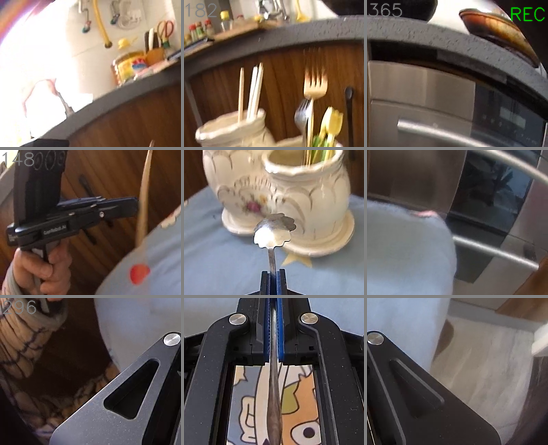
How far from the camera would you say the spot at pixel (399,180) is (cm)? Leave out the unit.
37.5
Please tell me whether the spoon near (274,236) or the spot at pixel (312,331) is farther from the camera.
spoon near (274,236)
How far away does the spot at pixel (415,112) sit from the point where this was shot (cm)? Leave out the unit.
26.8
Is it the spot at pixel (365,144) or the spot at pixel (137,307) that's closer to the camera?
spot at pixel (137,307)
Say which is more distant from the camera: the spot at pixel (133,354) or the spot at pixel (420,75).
spot at pixel (420,75)
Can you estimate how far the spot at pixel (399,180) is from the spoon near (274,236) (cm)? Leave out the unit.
37.2
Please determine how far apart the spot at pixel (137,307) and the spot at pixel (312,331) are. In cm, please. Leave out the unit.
26.5
